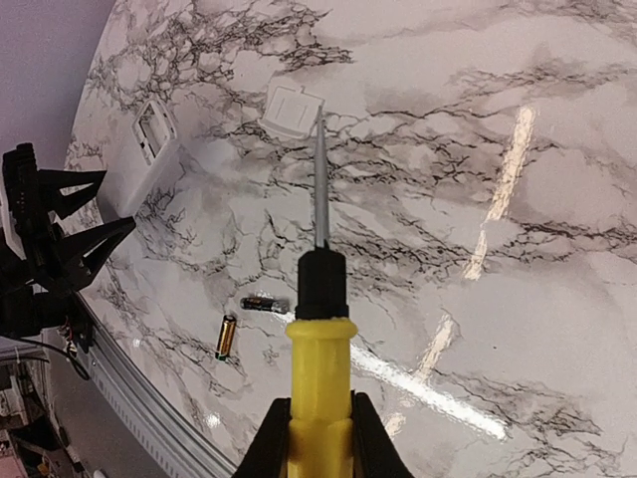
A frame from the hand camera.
point (412, 136) z-depth: 207mm.
how much farther point (202, 284) is than point (512, 344): 132mm.
point (255, 256) z-depth: 273mm.
depth reading for point (122, 408): 409mm.
point (567, 442) or point (100, 222) farther away: Point (100, 222).
